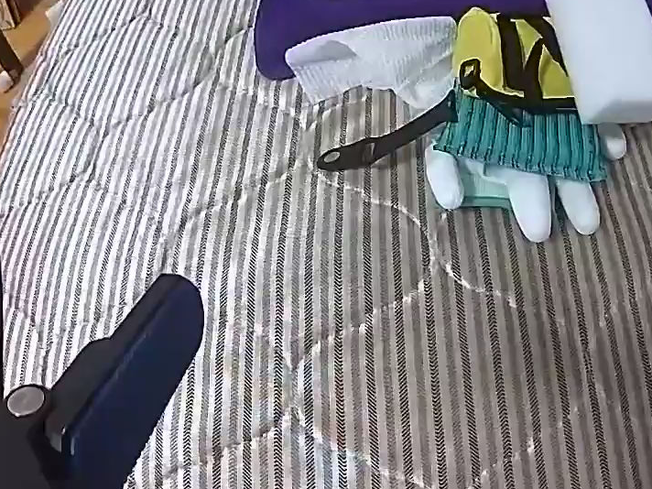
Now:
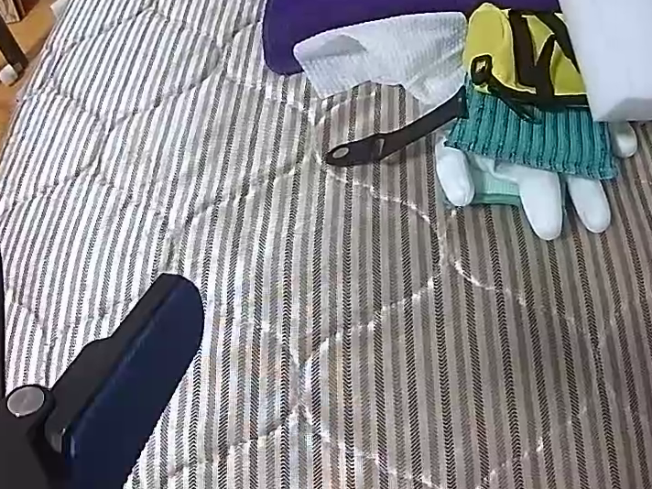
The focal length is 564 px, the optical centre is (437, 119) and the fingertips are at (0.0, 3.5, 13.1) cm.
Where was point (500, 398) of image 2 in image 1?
[491, 400]
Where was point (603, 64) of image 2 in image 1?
[591, 67]
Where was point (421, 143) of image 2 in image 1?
[411, 147]
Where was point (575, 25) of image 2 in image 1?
[563, 28]
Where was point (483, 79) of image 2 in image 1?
[472, 83]
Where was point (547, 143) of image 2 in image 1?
[536, 146]
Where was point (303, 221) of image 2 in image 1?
[295, 225]
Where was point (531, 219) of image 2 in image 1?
[521, 221]
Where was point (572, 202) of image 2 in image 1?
[561, 205]
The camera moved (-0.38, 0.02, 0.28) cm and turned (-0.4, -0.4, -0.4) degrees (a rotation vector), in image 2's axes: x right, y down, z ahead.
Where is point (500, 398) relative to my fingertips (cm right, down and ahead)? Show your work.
Same point in image 1: (491, 400)
Lens distortion: too large to triangulate
Estimated depth ≈ 25.2 cm
Right of the camera ≈ 3.1 cm
Down from the camera ≈ 13.7 cm
Offset = (right, down, depth) - fingertips = (3.1, 13.7, 25.2) - (0.0, 3.5, 13.1) = (3.1, 10.2, 12.1) cm
If I closed now, would that point be between the fingertips? no
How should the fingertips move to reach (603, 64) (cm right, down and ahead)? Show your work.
Same point in image 1: (591, 67)
Lens distortion: small
With the camera's turn undone = (591, 67) rotated by (0.4, 0.4, 0.4) degrees = (596, 64)
Parallax in x = 596 - 603 = -7 px, too small to triangulate
Estimated depth ≈ 27.9 cm
Right of the camera ≈ 8.5 cm
Down from the camera ≈ -2.8 cm
Offset = (right, down, depth) - fingertips = (8.5, -2.8, 27.9) - (0.0, 3.5, 13.1) = (8.5, -6.3, 14.8) cm
If I closed now, would that point be between the fingertips? no
